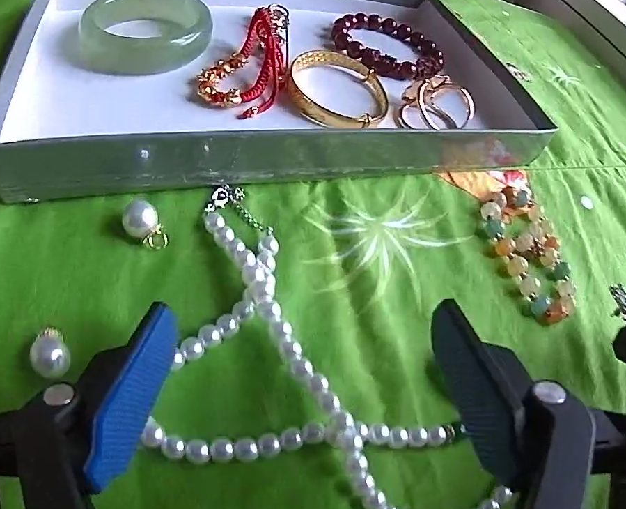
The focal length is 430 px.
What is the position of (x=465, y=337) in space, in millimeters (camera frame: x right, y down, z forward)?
(35, 20, 94)

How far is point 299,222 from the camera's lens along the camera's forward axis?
0.176 m

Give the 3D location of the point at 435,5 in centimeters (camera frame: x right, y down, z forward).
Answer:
(10.1, -19.7, 29.3)

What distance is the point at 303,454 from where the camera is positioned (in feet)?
0.420

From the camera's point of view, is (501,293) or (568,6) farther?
(568,6)

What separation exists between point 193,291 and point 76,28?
188 mm

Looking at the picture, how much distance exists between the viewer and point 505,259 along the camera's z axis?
0.197 meters

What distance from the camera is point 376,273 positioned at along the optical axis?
17.1cm

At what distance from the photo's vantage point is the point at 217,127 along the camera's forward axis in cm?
19.0

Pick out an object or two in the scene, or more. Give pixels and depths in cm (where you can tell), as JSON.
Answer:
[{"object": "grey tray", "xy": [237, 162], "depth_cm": 16.3}, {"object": "gold bangle", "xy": [338, 88]}, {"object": "pearl necklace", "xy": [237, 448]}, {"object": "jade bangle", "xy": [145, 30]}, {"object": "dark red bead bracelet", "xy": [387, 44]}]

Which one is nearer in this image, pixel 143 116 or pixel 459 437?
pixel 459 437

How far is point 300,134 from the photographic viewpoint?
159mm

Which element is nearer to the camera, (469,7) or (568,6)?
(469,7)

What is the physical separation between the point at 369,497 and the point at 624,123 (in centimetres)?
44.0

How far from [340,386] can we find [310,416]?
0.016 metres

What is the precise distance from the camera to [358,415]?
0.140 m

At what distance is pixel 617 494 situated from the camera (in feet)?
0.201

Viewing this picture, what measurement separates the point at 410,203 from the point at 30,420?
0.177 meters
